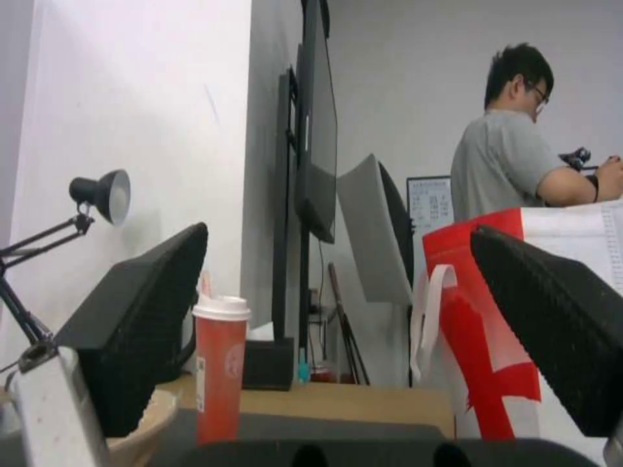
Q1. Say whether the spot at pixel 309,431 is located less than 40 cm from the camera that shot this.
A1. No.

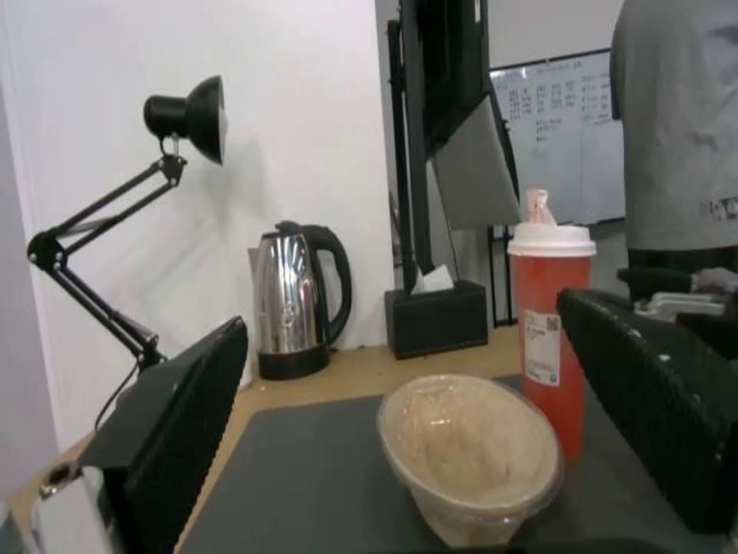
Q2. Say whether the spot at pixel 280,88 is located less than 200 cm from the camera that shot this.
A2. Yes.

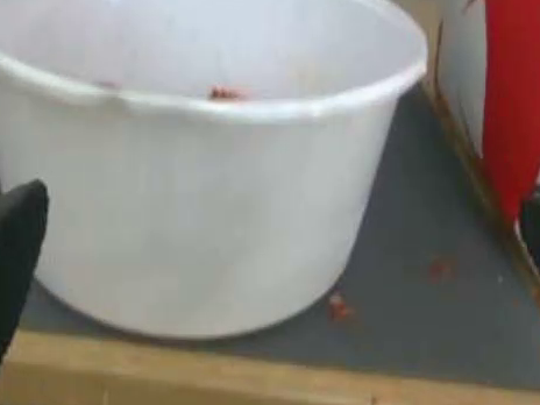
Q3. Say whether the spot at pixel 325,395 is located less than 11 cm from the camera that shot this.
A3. No.

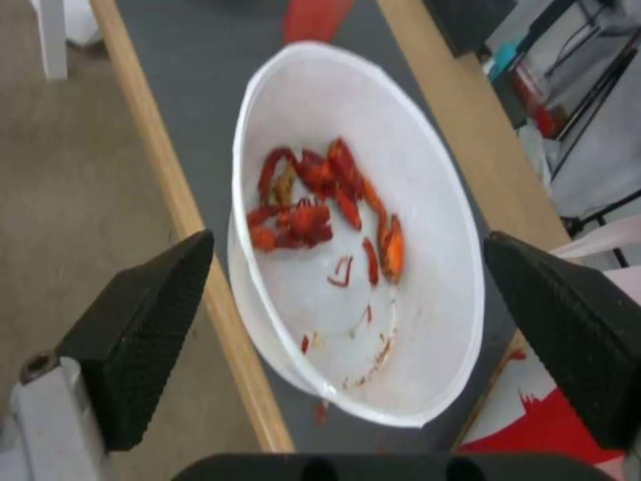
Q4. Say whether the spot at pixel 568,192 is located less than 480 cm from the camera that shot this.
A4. Yes.

